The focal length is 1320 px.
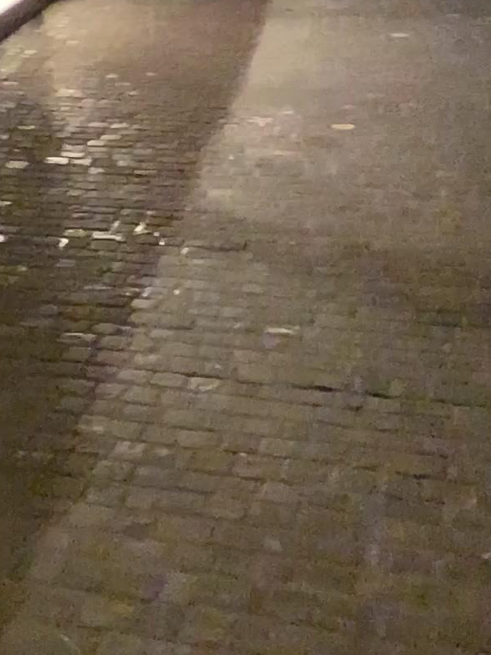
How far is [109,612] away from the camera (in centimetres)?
239

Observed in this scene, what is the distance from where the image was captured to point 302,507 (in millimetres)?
2768

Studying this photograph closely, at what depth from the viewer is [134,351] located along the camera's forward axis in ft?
11.4

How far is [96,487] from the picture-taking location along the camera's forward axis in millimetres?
2805

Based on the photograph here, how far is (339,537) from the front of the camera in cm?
266

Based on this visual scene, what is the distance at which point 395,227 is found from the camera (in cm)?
455

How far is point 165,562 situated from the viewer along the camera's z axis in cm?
255

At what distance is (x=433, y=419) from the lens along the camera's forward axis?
3173 millimetres
